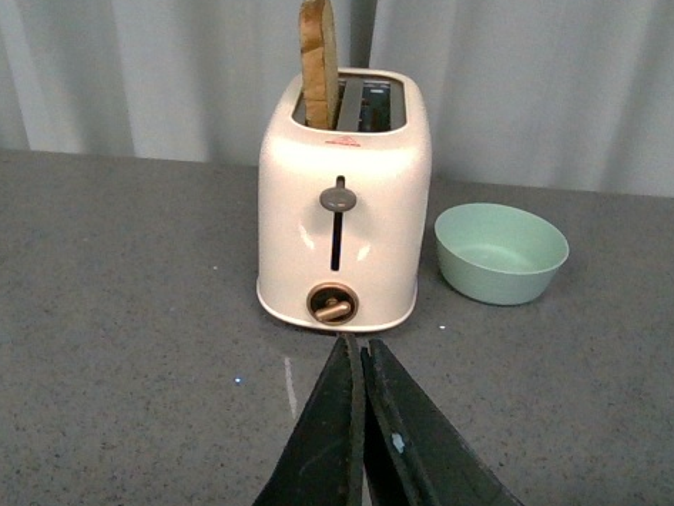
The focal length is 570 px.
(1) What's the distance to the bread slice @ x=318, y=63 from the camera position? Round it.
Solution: approximately 0.42 metres
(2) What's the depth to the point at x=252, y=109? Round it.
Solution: approximately 0.70 metres
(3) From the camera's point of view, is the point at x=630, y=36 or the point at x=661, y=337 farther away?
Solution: the point at x=630, y=36
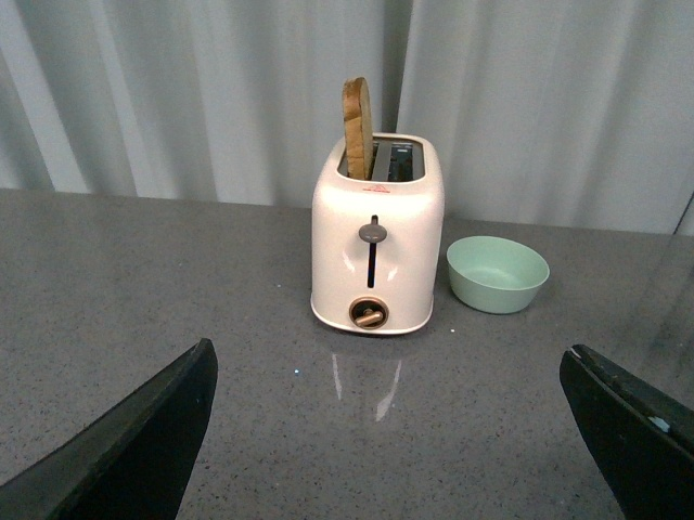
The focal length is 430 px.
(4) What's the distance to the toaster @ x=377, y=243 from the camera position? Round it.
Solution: approximately 0.39 metres
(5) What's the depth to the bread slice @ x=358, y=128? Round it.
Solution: approximately 0.41 metres
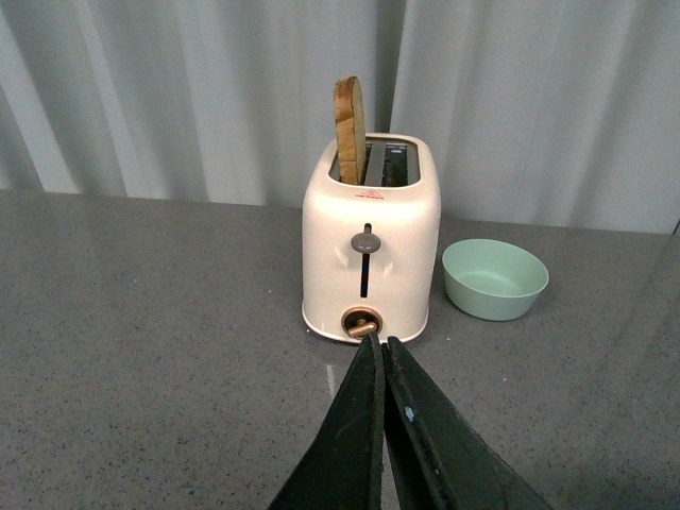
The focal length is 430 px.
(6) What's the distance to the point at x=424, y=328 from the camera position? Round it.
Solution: approximately 0.46 metres
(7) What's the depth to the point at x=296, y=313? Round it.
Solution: approximately 0.48 metres
